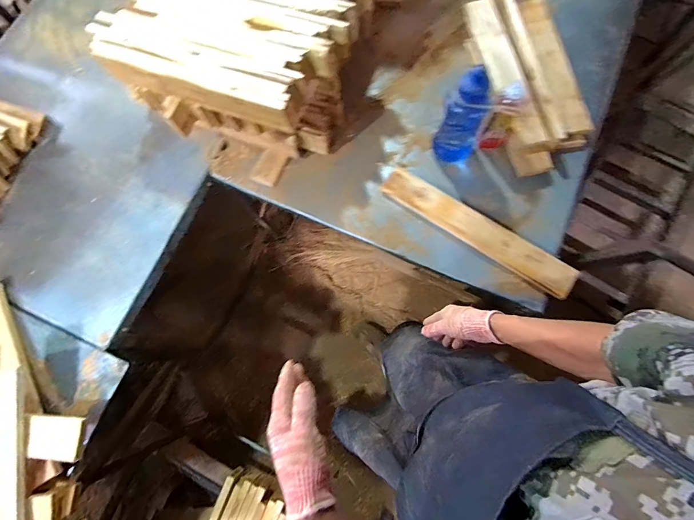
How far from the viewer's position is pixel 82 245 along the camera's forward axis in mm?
881

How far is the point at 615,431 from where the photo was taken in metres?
0.242

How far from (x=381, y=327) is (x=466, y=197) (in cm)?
73.8

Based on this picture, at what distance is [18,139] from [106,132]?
0.246 meters

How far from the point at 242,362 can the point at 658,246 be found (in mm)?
1858

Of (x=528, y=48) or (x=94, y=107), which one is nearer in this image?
(x=528, y=48)

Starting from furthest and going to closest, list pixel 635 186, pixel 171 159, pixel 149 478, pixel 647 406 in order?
pixel 635 186 → pixel 149 478 → pixel 171 159 → pixel 647 406

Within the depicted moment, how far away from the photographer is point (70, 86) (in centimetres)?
105.3

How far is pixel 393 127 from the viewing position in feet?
3.022

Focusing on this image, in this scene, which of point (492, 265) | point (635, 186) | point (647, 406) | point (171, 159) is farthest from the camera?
point (635, 186)

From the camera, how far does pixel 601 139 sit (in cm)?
143.1

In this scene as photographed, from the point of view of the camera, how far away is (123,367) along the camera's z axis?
786 millimetres

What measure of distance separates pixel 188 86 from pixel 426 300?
111.1cm

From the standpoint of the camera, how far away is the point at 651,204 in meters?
1.364

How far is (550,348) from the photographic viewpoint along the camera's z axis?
50.3 centimetres

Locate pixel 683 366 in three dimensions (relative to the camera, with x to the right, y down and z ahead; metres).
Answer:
(0.237, 0.075, 0.237)

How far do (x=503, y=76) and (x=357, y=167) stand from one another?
1.523 ft

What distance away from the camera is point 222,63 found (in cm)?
72.0

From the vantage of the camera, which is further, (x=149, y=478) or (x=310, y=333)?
(x=310, y=333)

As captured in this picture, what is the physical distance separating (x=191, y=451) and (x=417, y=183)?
1.171 metres

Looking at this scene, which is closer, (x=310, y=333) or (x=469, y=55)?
(x=469, y=55)

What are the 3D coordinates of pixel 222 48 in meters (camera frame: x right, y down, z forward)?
(-0.273, -0.463, 0.737)

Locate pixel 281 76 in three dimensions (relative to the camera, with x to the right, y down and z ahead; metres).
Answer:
(-0.136, -0.381, 0.700)
